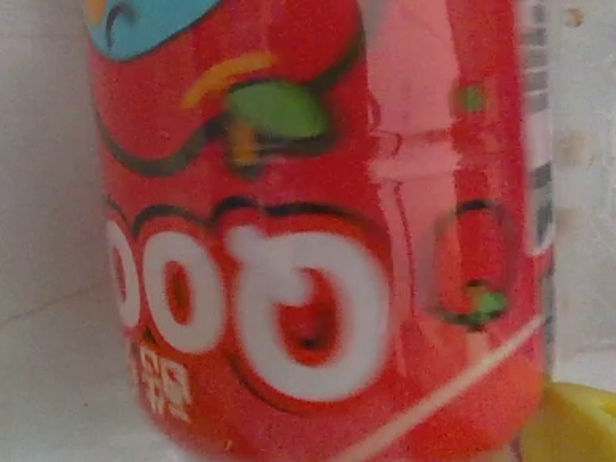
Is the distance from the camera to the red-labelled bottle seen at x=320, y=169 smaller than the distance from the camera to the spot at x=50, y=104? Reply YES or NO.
YES

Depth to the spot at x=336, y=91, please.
Roughly 6.0 centimeters from the viewpoint.

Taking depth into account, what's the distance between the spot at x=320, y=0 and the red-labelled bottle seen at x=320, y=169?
Looks like 1.6 centimeters.

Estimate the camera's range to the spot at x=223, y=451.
About 7.2 centimeters from the camera.

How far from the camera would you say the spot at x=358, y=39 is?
It's about 6.0 centimeters away.

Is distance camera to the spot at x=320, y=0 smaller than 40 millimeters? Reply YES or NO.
NO

